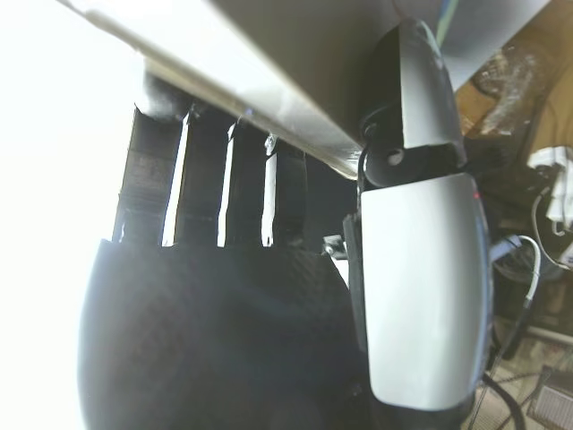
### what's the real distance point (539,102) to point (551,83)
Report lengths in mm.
53 mm.

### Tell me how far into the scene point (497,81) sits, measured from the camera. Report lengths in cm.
81.3 cm.

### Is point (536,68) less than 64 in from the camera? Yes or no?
Yes.

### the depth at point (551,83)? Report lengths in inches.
30.7 in.

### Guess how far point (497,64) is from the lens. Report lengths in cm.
76.5 cm.

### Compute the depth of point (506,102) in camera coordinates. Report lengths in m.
0.832 m.

